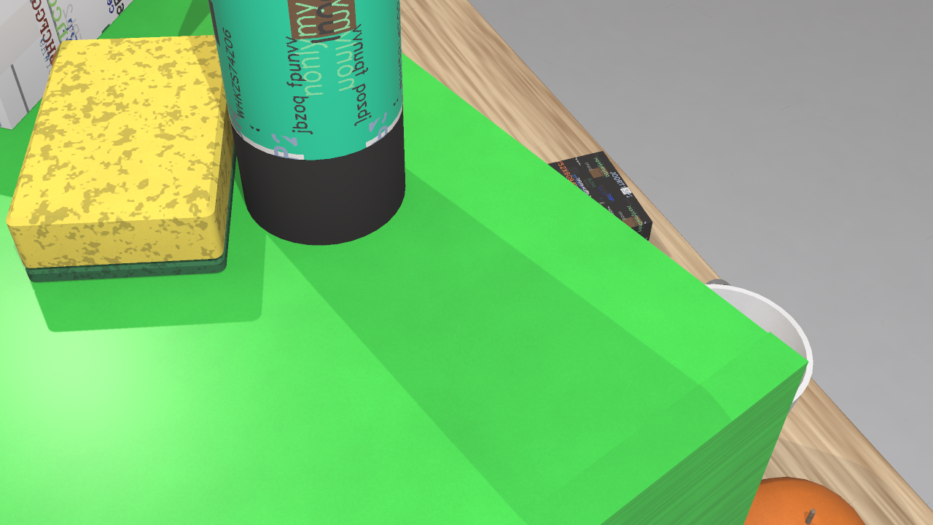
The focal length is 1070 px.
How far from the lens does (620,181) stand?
74.3 centimetres

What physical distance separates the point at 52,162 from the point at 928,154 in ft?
6.342

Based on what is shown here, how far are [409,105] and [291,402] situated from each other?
0.153 meters

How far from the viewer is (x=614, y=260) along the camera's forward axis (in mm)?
377

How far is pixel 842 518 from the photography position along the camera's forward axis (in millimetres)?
508

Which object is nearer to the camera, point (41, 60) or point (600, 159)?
point (41, 60)

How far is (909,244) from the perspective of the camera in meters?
1.836

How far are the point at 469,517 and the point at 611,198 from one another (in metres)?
0.452

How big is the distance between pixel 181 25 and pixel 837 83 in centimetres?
191.1

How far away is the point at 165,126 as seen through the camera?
14.85 inches

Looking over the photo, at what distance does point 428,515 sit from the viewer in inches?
12.02

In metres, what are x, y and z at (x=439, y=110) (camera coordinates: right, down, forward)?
(-0.011, -0.062, 0.434)

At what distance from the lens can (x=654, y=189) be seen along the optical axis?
192.1cm

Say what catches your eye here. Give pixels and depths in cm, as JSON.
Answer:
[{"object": "sponge", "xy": [127, 163], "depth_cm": 36.3}]

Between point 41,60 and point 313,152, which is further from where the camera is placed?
point 41,60

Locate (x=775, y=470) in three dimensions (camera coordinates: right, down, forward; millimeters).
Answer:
(178, 120, 614)

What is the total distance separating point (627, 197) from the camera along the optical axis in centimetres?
73.1

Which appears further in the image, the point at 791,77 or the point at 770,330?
the point at 791,77
